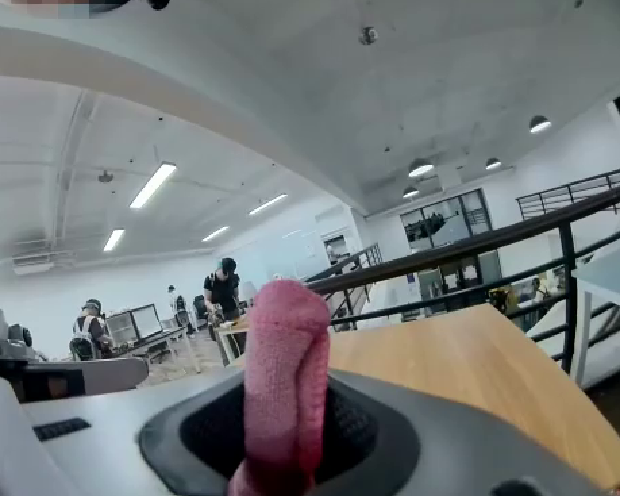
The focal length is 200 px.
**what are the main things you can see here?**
pink cloth, wooden table, black railing, people, desks, monitors, ceiling lights

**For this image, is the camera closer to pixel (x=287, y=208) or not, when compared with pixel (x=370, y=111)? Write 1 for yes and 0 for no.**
0

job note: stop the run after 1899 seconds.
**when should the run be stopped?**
after 1899 seconds

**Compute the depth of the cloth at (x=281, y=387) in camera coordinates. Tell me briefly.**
It's about 0.07 meters away.

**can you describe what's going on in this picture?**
it's a wide, tilted view of a bright white office or workshop with a dark railing running along the right. a soft pink piece of fabric stands up in front of the camera, with a light wooden surface behind it. a few people are further back, some near desks with screens.

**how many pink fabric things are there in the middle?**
just one

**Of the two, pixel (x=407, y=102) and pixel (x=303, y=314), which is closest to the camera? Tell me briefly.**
Pretty sure it's pixel (x=303, y=314).

